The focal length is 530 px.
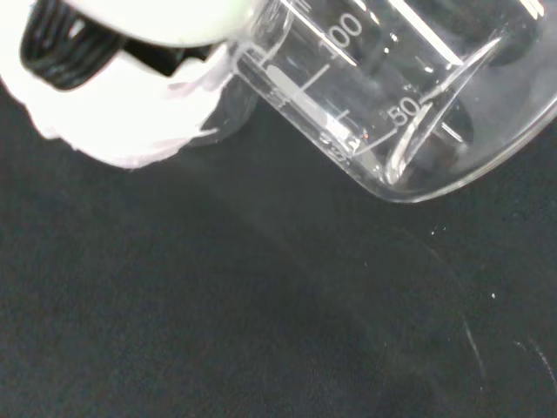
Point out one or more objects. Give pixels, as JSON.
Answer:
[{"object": "tilted beaker", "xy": [392, 97]}]

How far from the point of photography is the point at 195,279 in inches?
9.25

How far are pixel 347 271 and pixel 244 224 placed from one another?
0.170 feet

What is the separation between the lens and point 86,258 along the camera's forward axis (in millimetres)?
231

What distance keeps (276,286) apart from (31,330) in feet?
0.34

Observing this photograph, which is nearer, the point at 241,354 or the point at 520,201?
the point at 241,354

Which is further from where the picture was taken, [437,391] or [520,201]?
[520,201]

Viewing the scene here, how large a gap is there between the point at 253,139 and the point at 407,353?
12.1 cm

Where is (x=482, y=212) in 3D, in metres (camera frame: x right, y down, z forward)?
(0.097, 0.001, 0.257)

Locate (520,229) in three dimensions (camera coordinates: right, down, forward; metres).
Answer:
(0.115, 0.009, 0.257)

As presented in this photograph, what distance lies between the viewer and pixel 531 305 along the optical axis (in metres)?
0.25

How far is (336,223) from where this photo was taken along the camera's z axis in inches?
9.74

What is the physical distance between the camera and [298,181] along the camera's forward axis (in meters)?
0.25

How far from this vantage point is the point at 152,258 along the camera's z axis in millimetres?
234

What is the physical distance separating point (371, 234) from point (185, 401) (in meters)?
0.11

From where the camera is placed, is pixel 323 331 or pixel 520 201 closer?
pixel 323 331

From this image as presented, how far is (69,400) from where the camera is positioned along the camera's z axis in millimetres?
220

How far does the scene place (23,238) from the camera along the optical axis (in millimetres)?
229
